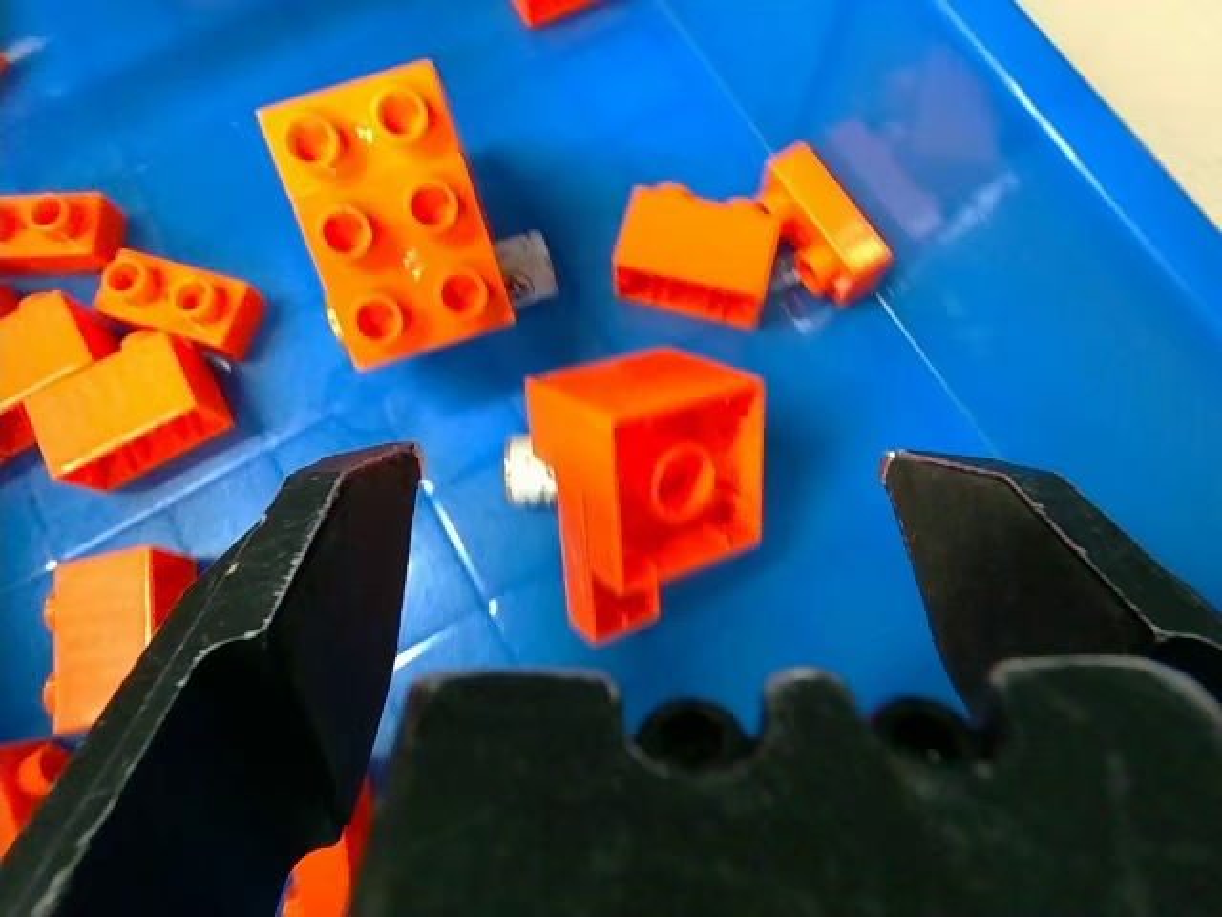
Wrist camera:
Q: Across, is the orange brick bigger than 0.081 meters? Return a boolean.
A: false
Q: How far is the small silvery battery from where the picture was taken? [m]
A: That's 0.138 meters.
Q: The orange brick is how far from the camera? [m]
A: Around 0.119 meters.
